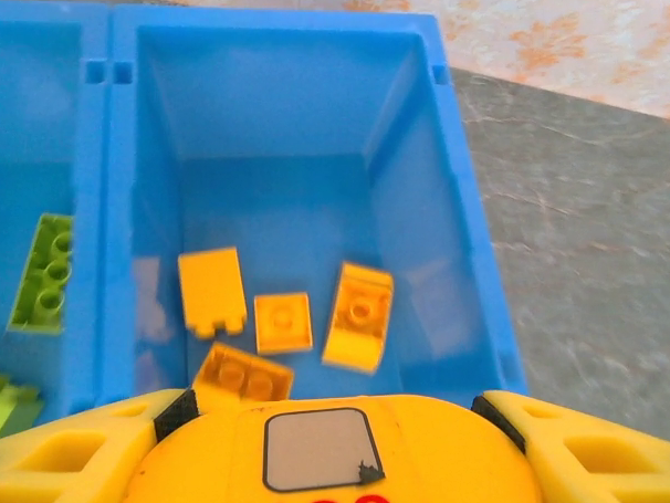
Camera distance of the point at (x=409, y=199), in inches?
Roughly 9.5 in
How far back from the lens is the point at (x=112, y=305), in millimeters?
Roughly 149 mm
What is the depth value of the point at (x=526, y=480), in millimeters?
Roughly 64 mm
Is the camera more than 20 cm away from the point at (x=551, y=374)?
Yep
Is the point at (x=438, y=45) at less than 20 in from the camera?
Yep
